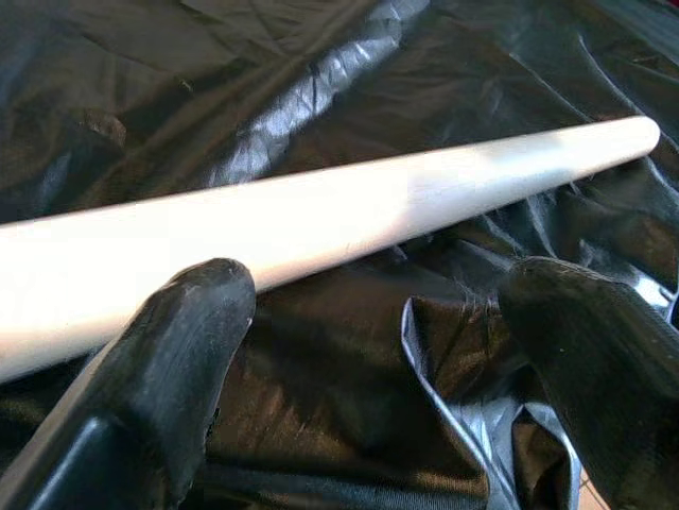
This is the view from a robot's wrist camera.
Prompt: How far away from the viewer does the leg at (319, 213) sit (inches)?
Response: About 5.5 inches.

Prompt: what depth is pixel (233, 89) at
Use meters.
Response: About 0.228 meters.

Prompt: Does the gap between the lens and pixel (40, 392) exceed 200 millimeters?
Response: Nope.

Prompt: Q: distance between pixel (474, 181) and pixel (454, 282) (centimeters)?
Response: About 4.5 centimeters.

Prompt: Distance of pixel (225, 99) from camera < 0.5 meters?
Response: Yep.

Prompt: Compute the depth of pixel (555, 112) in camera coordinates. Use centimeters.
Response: About 28.6 centimeters.

